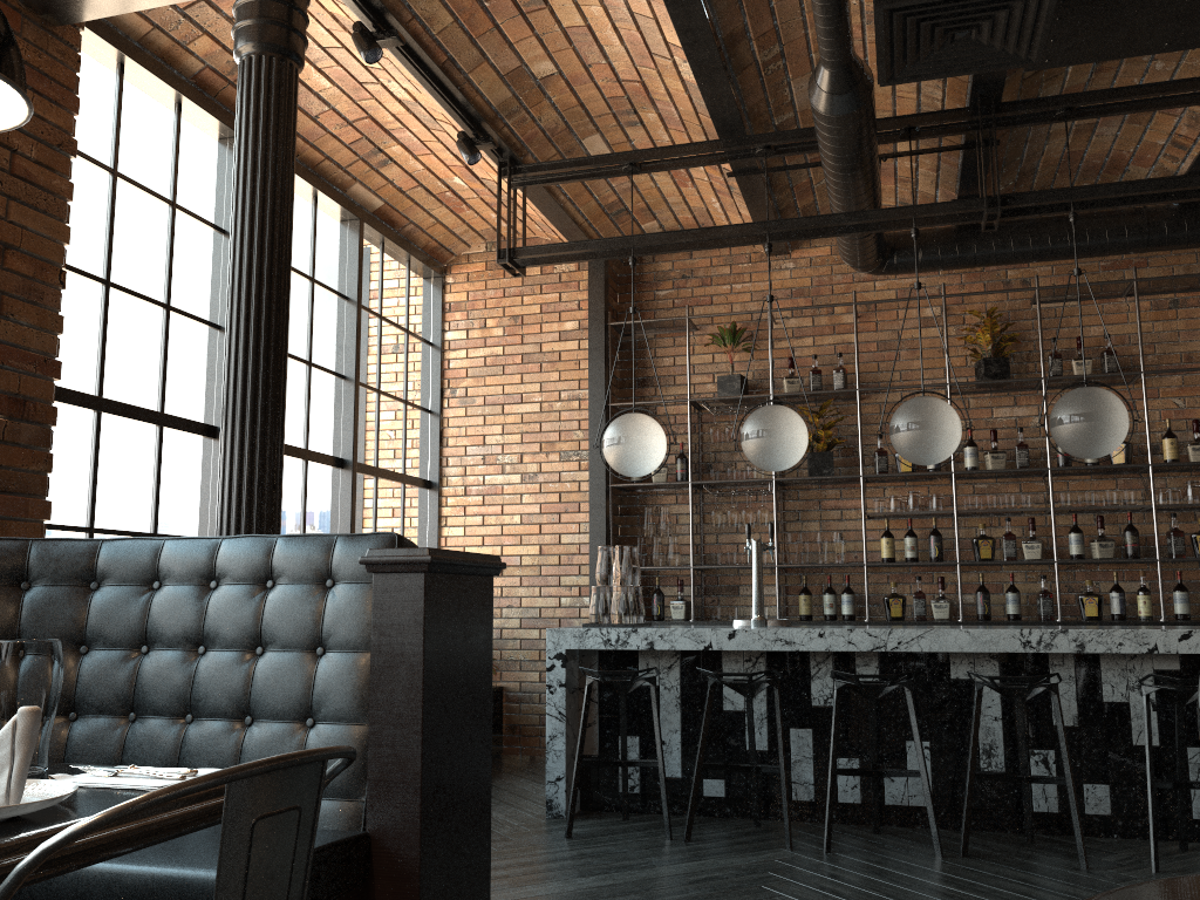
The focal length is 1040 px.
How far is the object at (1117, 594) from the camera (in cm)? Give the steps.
Edges: (1116, 574), (1118, 621)
True size ≈ 29.1 cm
Size in the image = √((1118 − 1116)² + (621 − 574)²) = 47 px
Distance = focal length × true size ÷ size in the image = 1040 × 29.1 ÷ 47 = 643.9 cm
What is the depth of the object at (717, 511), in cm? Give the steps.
Edges: (715, 490), (718, 528)
True size ≈ 26.0 cm
Size in the image = √((718 − 715)² + (528 − 490)²) = 38 px
Distance = focal length × true size ÷ size in the image = 1040 × 26.0 ÷ 38 = 711.6 cm
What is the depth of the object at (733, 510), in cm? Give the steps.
Edges: (731, 490), (736, 525)
True size ≈ 23.7 cm
Size in the image = √((736 − 731)² + (525 − 490)²) = 35 px
Distance = focal length × true size ÷ size in the image = 1040 × 23.7 ÷ 35 = 704.2 cm
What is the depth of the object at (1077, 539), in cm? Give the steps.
Edges: (1075, 513), (1077, 559)
True size ≈ 28.9 cm
Size in the image = √((1077 − 1075)² + (559 − 513)²) = 46 px
Distance = focal length × true size ÷ size in the image = 1040 × 28.9 ÷ 46 = 653.4 cm
